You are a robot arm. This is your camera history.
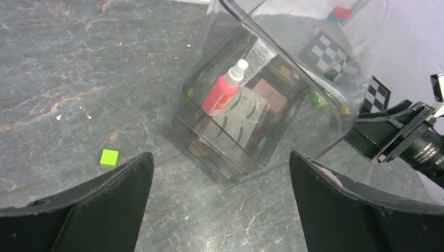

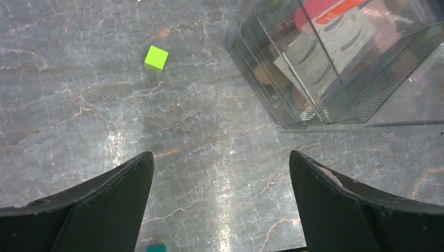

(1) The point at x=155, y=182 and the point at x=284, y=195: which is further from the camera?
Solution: The point at x=284, y=195.
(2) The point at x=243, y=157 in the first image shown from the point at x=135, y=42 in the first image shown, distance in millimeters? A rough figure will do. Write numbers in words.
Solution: Three hundred seventy-five millimetres.
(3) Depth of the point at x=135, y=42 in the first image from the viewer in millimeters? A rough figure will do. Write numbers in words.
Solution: Five hundred thirty-two millimetres.
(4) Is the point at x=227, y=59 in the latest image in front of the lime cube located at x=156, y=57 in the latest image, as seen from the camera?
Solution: No.
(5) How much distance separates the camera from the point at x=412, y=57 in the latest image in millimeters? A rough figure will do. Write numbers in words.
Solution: Two hundred eighty-eight millimetres.
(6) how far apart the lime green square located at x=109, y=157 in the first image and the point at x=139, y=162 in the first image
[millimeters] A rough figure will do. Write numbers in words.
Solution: Three hundred twelve millimetres.
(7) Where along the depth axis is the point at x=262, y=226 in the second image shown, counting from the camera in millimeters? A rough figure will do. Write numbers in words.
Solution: Three hundred seventy millimetres.
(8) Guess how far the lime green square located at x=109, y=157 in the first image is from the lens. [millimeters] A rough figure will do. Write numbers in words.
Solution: Three hundred ninety-six millimetres.
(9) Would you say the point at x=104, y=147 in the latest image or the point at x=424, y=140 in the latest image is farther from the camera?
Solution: The point at x=424, y=140 in the latest image.
